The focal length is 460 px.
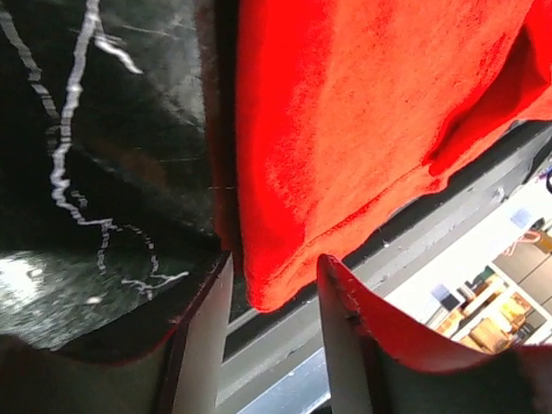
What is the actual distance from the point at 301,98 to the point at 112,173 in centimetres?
4.3

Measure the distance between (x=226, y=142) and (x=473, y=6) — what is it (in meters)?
0.080

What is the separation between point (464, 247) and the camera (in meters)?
0.475

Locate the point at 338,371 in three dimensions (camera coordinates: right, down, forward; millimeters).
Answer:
(14, 38, 103)

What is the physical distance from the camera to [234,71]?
0.095 m

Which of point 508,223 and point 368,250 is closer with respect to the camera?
point 368,250

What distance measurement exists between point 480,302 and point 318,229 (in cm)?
421.4

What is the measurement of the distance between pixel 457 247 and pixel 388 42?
1.225 feet

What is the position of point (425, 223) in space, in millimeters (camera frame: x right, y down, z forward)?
(100, 11, 303)

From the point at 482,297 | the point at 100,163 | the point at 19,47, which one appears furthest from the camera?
the point at 482,297

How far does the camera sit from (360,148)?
0.143 meters

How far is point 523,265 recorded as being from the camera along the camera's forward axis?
3.904 m

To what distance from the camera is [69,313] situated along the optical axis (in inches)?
4.68

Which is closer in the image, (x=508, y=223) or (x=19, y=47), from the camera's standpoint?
(x=19, y=47)

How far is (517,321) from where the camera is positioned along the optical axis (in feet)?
12.343

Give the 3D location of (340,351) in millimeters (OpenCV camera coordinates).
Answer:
(14, 32, 99)

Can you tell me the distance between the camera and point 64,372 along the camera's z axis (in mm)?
43

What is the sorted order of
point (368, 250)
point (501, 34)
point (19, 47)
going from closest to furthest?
point (19, 47), point (501, 34), point (368, 250)

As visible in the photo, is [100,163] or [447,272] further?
[447,272]

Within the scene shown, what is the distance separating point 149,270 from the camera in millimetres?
129

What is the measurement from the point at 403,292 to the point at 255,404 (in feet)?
0.564

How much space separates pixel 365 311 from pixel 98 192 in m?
0.061

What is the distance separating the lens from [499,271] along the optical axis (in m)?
3.920
